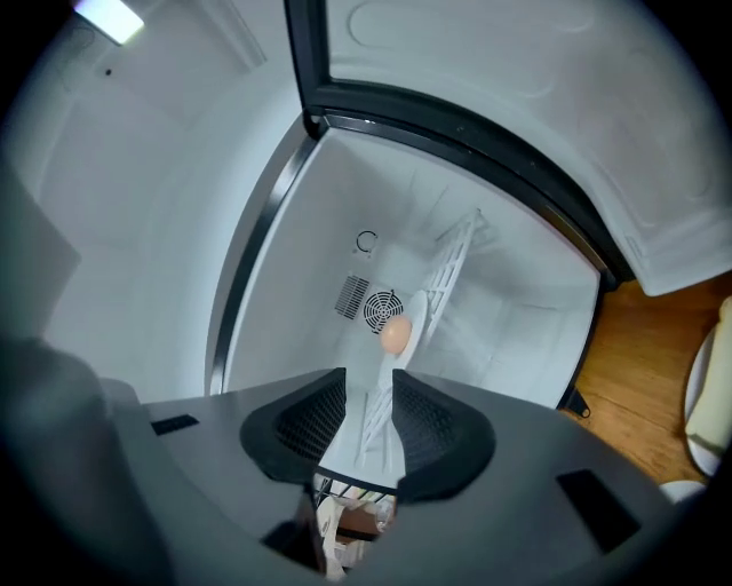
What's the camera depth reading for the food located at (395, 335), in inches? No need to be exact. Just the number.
9
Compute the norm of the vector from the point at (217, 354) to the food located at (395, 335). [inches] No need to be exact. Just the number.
9
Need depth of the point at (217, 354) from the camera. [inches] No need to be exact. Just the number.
6
